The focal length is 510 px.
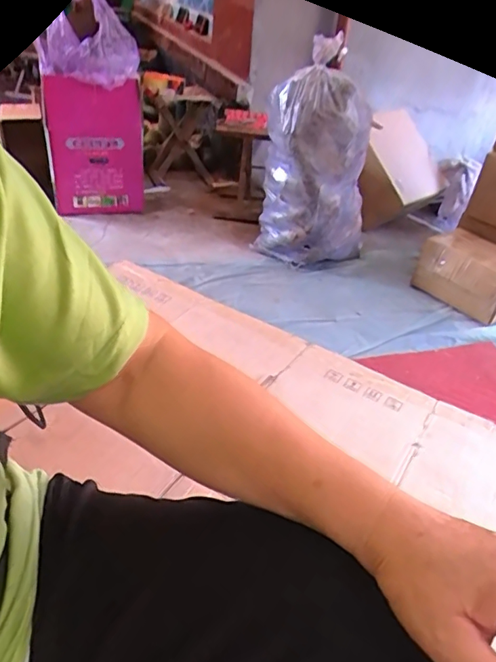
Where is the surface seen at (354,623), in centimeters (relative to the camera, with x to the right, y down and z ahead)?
(6.7, 18.2, 31.6)

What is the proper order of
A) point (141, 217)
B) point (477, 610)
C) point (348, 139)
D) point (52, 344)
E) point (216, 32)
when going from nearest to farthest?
point (477, 610)
point (52, 344)
point (348, 139)
point (141, 217)
point (216, 32)

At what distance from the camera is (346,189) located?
4.824 ft

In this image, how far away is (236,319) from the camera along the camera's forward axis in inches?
50.43

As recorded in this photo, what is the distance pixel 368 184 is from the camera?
1.879 m

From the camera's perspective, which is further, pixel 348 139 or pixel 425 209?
pixel 425 209

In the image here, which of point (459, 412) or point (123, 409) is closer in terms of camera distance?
point (123, 409)

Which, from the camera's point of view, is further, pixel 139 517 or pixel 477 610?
pixel 139 517

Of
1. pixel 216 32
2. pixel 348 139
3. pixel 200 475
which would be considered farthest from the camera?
pixel 216 32

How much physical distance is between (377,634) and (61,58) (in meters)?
1.652

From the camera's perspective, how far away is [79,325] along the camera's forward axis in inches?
11.38

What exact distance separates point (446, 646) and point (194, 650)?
0.184m

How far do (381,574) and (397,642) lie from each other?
81 mm

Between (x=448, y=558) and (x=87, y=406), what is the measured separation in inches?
9.19

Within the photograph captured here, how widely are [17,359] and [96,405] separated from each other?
6.8cm

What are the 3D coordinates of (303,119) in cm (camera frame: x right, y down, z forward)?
(15.1, -57.8, 138.0)

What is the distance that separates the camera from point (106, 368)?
311 mm

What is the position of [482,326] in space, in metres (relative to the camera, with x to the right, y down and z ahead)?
(0.631, -0.012, 1.365)

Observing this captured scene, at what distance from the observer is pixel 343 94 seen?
1.329 m

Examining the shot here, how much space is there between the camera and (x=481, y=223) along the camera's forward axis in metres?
1.643

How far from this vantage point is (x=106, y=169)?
172.3 centimetres

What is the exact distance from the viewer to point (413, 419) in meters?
1.048

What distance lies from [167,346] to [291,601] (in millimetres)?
187
